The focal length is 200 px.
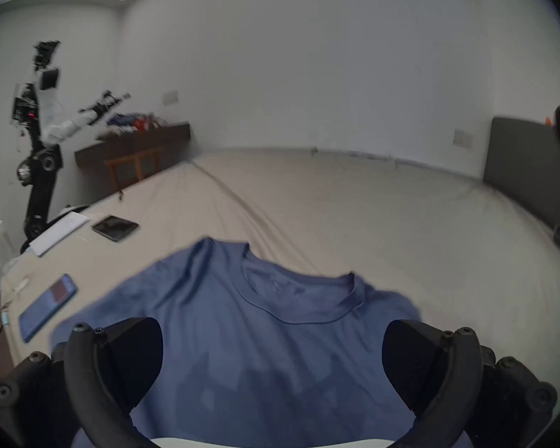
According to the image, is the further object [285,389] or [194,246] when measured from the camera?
[194,246]

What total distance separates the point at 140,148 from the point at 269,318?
1292 millimetres

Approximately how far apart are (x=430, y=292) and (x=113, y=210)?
0.84 metres

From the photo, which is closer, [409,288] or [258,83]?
[409,288]

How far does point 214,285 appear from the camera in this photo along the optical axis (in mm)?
269

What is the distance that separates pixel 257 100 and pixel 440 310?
1.41m

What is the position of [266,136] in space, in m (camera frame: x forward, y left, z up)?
(1.294, 0.092, 0.598)

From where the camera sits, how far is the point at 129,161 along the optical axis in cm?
105.2

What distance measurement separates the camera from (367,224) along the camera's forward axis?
432mm

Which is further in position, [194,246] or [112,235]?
[112,235]

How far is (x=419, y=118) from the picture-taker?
95.8 centimetres

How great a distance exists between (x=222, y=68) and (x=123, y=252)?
4.545 feet

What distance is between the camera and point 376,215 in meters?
0.47

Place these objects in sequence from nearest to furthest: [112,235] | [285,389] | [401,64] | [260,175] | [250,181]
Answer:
[285,389] < [112,235] < [250,181] < [260,175] < [401,64]

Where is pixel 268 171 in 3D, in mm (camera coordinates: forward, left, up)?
(787, 45, 209)

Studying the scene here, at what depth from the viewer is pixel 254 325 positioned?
0.22 m

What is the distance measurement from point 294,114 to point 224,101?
1.693 feet

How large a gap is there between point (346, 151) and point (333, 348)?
4.078 ft

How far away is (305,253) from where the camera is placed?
34.9 cm

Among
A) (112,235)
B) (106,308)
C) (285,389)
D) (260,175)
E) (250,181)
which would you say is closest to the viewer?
(285,389)

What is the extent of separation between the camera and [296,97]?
1115 mm

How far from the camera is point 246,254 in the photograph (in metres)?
0.33

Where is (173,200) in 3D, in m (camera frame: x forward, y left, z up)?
(0.553, 0.323, 0.071)
